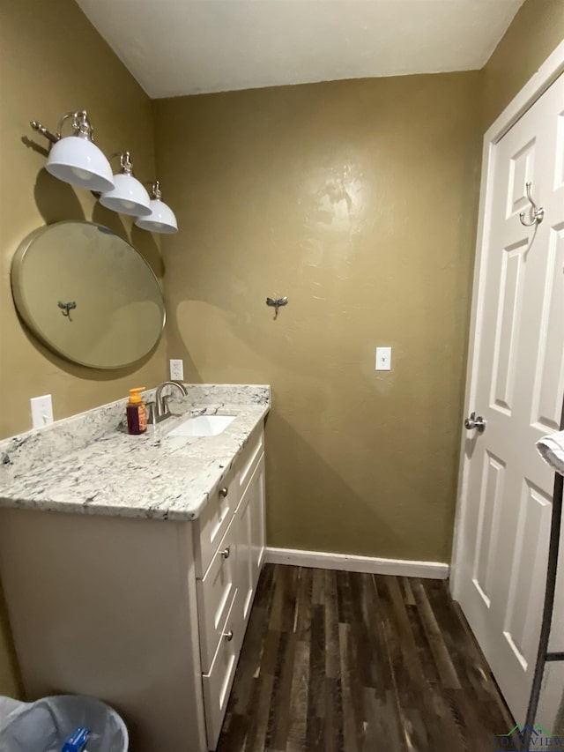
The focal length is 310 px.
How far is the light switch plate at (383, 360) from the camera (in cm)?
158.2
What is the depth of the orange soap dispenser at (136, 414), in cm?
127.3
